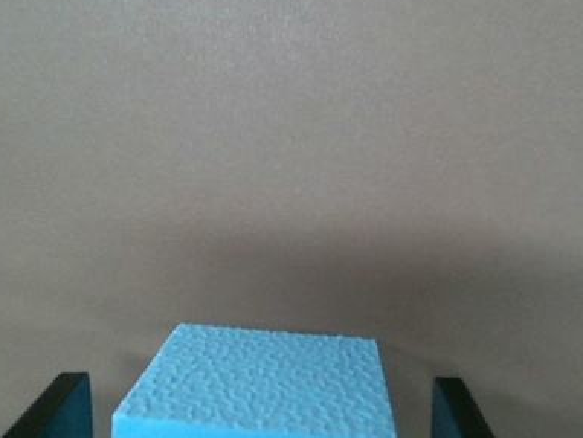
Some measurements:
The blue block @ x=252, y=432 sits 1.7 in from the gripper's fingertips.
